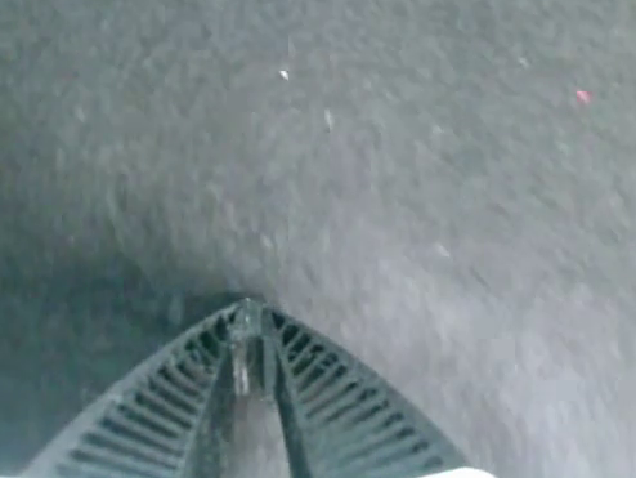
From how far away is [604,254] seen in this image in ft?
0.50

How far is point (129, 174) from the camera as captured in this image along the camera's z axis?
13.5 cm

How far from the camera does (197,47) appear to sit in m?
0.14

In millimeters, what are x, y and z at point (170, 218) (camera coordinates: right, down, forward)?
(-35, -5, 136)

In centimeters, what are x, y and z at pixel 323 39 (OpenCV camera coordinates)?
(0.1, -4.9, 14.2)

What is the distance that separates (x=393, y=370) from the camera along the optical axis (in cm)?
14.0

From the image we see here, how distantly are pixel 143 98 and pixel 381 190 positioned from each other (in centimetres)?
6.1

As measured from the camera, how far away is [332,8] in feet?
0.46

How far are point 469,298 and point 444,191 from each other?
0.090ft

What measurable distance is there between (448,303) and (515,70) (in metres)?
0.06

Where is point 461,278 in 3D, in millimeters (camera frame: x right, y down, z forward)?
(36, 10, 146)

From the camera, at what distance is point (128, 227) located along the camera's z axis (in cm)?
13.4

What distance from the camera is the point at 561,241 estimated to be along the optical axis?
150 millimetres

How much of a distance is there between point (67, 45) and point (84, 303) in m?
0.06

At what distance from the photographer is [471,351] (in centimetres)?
14.4

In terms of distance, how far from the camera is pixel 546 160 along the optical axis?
0.15 metres

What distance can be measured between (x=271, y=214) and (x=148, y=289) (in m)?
0.03

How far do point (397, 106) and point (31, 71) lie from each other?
8.5 cm
